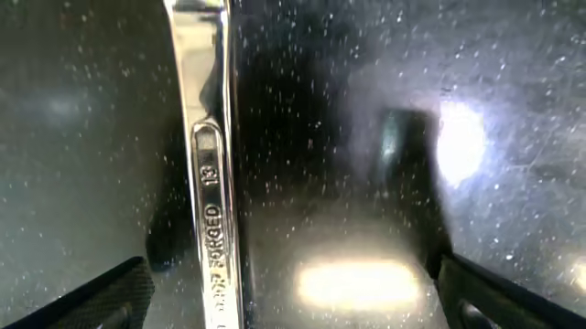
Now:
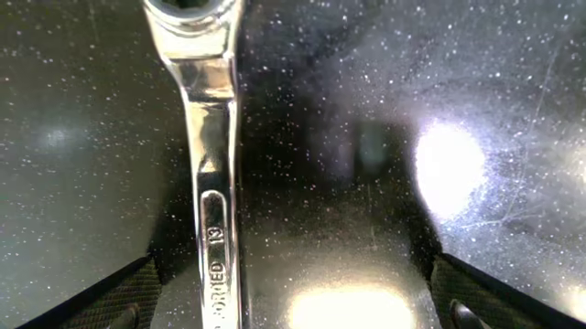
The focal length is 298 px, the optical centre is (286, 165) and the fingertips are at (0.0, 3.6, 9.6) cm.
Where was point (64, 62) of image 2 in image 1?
out of view
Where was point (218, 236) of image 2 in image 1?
[212, 176]
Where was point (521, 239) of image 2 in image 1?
[550, 187]
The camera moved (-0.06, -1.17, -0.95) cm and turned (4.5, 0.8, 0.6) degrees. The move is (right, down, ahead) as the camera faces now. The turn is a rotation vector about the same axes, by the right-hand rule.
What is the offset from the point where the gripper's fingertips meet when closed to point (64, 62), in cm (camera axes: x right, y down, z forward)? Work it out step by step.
Same point in image 1: out of view, so can't triangulate
Depth ≈ 7.9 cm
Right of the camera = (x − centre x) × depth / focal length = (64 − 286) × 7.9 / 298 = -5.9 cm
Down from the camera = (y − centre y) × depth / focal length = (62 − 165) × 7.9 / 298 = -2.7 cm
Offset = (right, down, depth) − fingertips = (-5.9, -2.7, 7.9) − (0.0, 3.6, 9.6) = (-5.9, -6.3, -1.7) cm
Would the fingertips close on that exact spot? no
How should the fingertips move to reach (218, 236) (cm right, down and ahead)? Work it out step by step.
Same point in image 1: (212, 176)
Lens distortion: small
Corrected for the turn = (212, 176) rotated by (-4.5, -0.8, -0.6) degrees = (207, 200)
Parallax in y = 200 − 236 = -36 px
Pixels from centre = 200 − 165 = 35 px
Depth = (focal length × move down − pixels from centre × move ahead) / parallax = (298 × (-1.17) − 35 × (-0.95)) / (-36) = (-348.66 − (-33.25)) / (-36) = -315.41 / (-36) = 8.8 cm
Right of the camera = (x − centre x) × depth / focal length = (218 − 286) × 8.8 / 298 = -2.0 cm
Down from the camera = (y − centre y) × depth / focal length = (236 − 165) × 8.8 / 298 = 2.1 cm
Offset = (right, down, depth) − fingertips = (-2.0, 2.1, 8.8) − (0.0, 3.6, 9.6) = (-2.0, -1.5, -0.8) cm
Would the fingertips close on that exact spot? maybe
